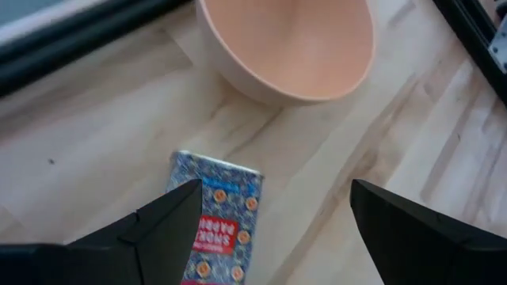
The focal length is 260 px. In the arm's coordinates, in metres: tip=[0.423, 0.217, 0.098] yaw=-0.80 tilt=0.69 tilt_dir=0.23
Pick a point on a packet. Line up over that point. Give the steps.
Packet: at (215, 229)
Where the gripper would land: (232, 194)
Error right in the picture ≈ -0.010 m
Error up in the picture ≈ -0.021 m
Picture right, in the arm's axes = (cos(yaw), sin(yaw)) = (cos(-0.80), sin(-0.80)) = (0.697, -0.717)
Picture up, in the arm's axes = (-sin(yaw), cos(yaw)) = (0.717, 0.697)
Move = error right × picture right + error up × picture up = -0.010 × (0.697, -0.717) + (-0.021) × (0.717, 0.697) = (-0.022, -0.007) m
New position = tip + move = (0.423, 0.217) + (-0.022, -0.007) = (0.401, 0.210) m
Length of the move = √((-0.022)² + (-0.007)²) = 0.023 m
Lined up to begin with (within 0.02 m)? 0.023 ≥ 0.02, so no
